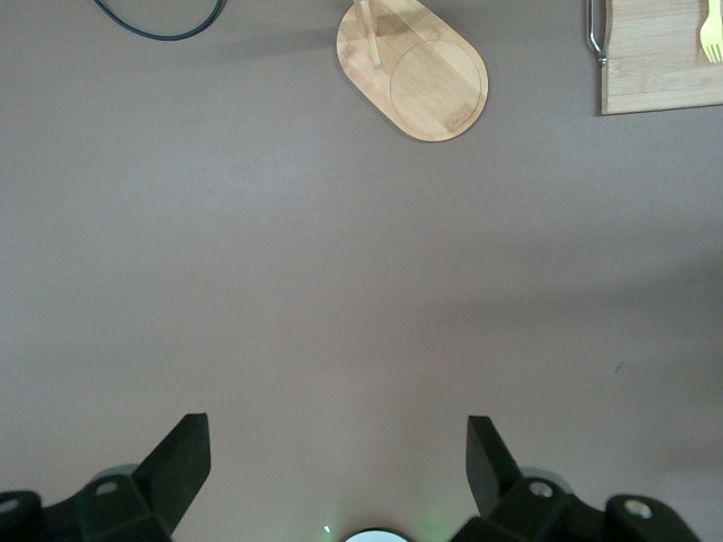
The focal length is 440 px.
In the actual world, the spot at pixel (353, 255) is how far from the spot at pixel (450, 23)?
A) 85 millimeters
B) 169 millimeters
C) 336 millimeters
D) 42 millimeters
Answer: C
Please report the distance between the lens and the spot at pixel (601, 341).
A) 1329 millimeters
B) 5844 millimeters
C) 634 millimeters
D) 2787 millimeters
Answer: C
Say whether the spot at pixel (93, 177) is located less than 300 millimeters from the camera that shot this.
A) Yes
B) No
Answer: B
